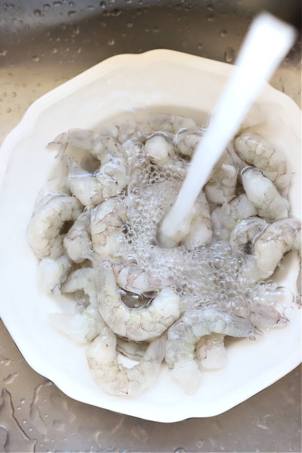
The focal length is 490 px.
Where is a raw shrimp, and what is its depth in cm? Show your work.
Position in the image: (193, 334)
Edges: (168, 367), (231, 314)
Apparent span = √((231 - 168)² + (367 - 314)²) = 82 px
Real span ≈ 5.8 cm
Distance from the camera = focal length · real span / apparent span = 490 · 5.8 / 82 = 34.7 cm
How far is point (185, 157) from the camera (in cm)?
39.0
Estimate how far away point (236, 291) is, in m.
0.375
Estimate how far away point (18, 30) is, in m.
0.428
